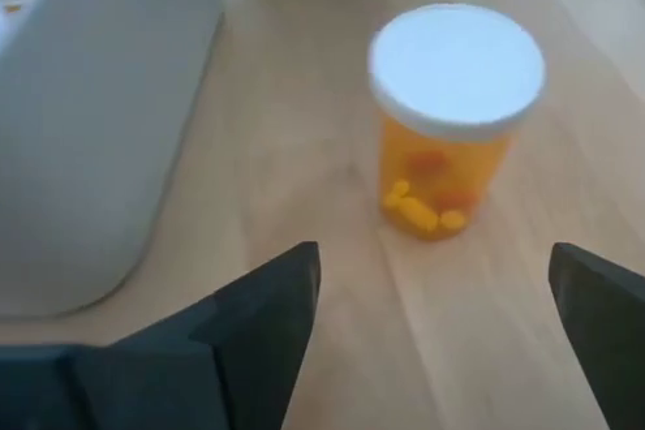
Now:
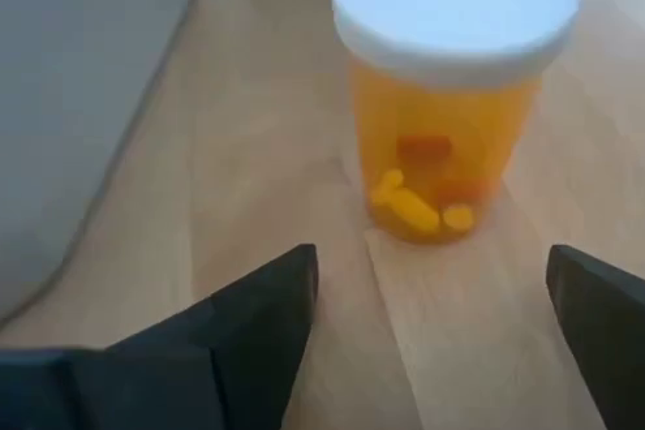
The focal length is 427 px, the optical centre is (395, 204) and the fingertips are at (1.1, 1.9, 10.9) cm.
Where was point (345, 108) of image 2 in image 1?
[365, 131]
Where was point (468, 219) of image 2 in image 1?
[460, 221]
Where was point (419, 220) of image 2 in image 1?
[422, 221]
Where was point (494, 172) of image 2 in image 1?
[481, 187]
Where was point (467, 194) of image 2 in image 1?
[460, 202]
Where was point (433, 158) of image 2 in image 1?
[433, 171]
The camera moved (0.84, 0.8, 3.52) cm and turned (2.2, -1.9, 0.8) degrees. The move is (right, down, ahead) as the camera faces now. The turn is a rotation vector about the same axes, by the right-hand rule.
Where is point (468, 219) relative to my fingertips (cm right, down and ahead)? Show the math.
In image 1: (460, 221)
Lens distortion: small
Without the rotation = (460, 221) rotated by (-2.2, 1.9, -0.8) degrees = (475, 237)
Shift in y = 237 - 219 = 18 px
Pixels from centre = 237 - 204 = 33 px
Depth = (focal length × move down - pixels from centre × move ahead) / shift = (427 × 0.8 - 33 × 3.52) / 18 = (341.6 - 116.16) / 18 = 225.44 / 18 = 12.5 cm
Right of the camera = (x - centre x) × depth / focal length = (468 - 395) × 12.5 / 427 = 2.1 cm
Down from the camera = (y - centre y) × depth / focal length = (219 - 204) × 12.5 / 427 = 0.4 cm
From the fingertips = (right, down, depth) - fingertips = (2.1, 0.4, 12.5) - (1.1, 1.9, 10.9) = (1.0, -1.5, 1.6) cm
If I closed now, would that point be between the fingertips? no
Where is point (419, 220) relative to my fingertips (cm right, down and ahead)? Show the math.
In image 1: (422, 221)
Lens distortion: small
Without the rotation = (422, 221) rotated by (-2.2, 1.9, -0.8) degrees = (437, 237)
Shift in x = 437 - 419 = 18 px
Pixels from centre = 437 - 395 = 42 px
Depth = (focal length × move right - pixels from centre × move ahead) / shift = (427 × 0.84 - 42 × 3.52) / 18 = (358.68 - 147.84) / 18 = 210.84 / 18 = 11.7 cm
Right of the camera = (x - centre x) × depth / focal length = (419 - 395) × 11.7 / 427 = 0.7 cm
Down from the camera = (y - centre y) × depth / focal length = (220 - 204) × 11.7 / 427 = 0.4 cm
From the fingertips = (right, down, depth) - fingertips = (0.7, 0.4, 11.7) - (1.1, 1.9, 10.9) = (-0.4, -1.5, 0.8) cm
If I closed now, would that point be between the fingertips? maybe
